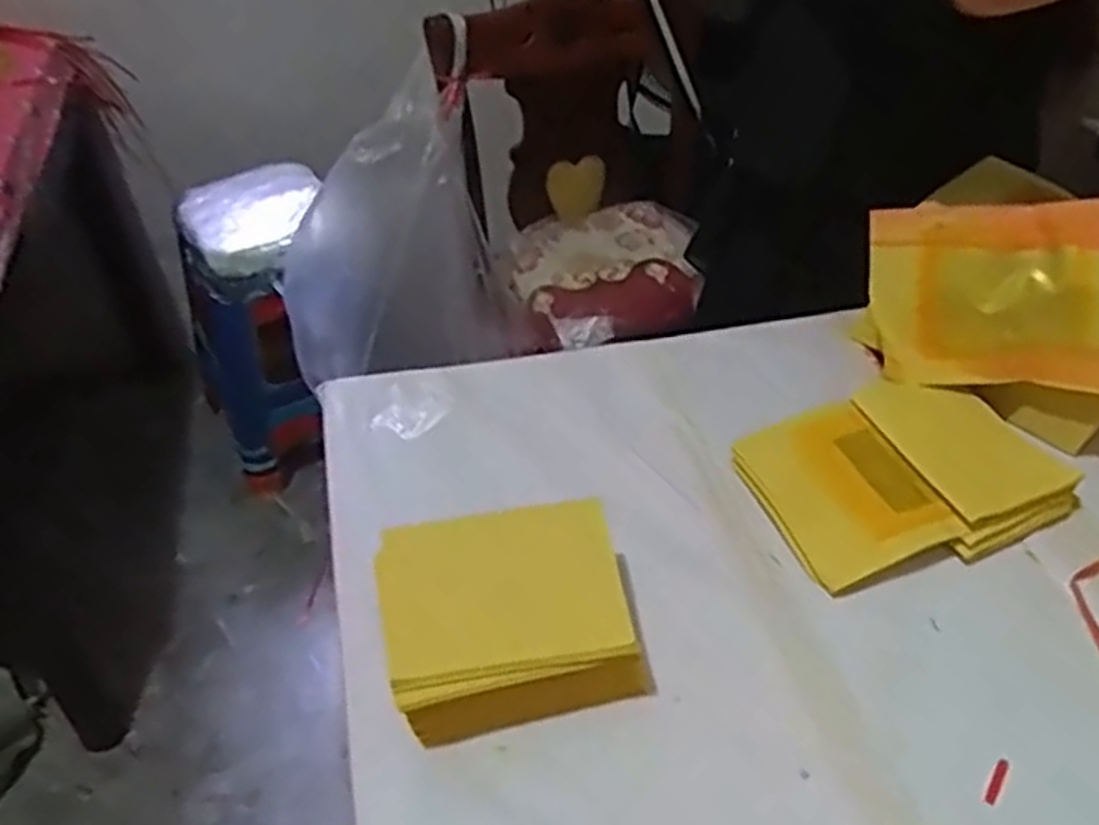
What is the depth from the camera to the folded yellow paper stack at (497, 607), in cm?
61.9
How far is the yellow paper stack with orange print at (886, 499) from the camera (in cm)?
74.1
